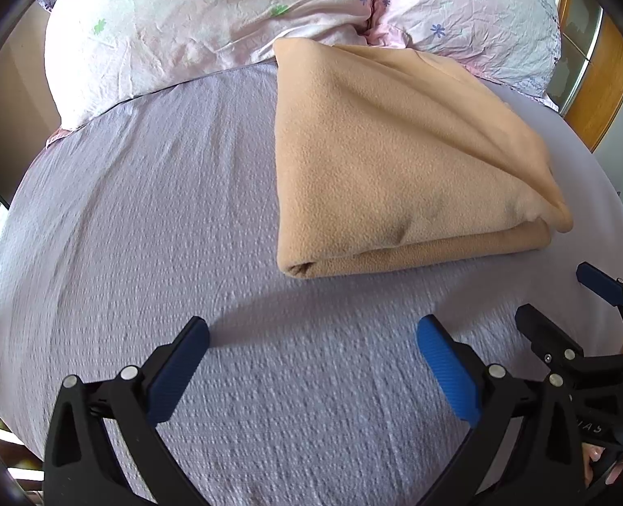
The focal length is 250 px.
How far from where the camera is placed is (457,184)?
11.1 centimetres

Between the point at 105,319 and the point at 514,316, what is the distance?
11.23 inches

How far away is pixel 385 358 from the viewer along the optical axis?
0.122m

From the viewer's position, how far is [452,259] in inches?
5.51

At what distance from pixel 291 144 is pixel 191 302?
0.107m

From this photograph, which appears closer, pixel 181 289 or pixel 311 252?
pixel 311 252

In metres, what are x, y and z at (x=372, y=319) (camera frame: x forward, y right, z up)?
(0.132, 0.033, -0.037)

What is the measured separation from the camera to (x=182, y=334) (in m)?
0.097

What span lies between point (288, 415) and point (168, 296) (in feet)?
0.325

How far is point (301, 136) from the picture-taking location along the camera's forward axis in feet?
0.402

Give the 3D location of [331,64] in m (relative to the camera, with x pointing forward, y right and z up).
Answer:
(0.141, 0.014, 0.134)

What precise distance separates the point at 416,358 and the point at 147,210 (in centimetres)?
21.5

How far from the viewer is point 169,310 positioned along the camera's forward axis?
132mm

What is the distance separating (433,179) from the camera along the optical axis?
0.110m

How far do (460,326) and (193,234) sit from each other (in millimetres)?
183

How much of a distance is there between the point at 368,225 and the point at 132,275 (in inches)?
6.13

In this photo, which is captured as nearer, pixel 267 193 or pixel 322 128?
pixel 322 128

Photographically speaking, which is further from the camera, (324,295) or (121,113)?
(121,113)

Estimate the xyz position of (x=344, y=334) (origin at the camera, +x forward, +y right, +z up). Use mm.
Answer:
(128, 18, -44)

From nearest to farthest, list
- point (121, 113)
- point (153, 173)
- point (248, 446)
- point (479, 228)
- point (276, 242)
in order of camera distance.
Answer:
point (248, 446) → point (479, 228) → point (276, 242) → point (153, 173) → point (121, 113)

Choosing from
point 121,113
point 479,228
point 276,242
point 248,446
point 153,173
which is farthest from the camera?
point 121,113

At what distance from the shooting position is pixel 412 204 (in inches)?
4.33

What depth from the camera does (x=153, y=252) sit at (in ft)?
0.492
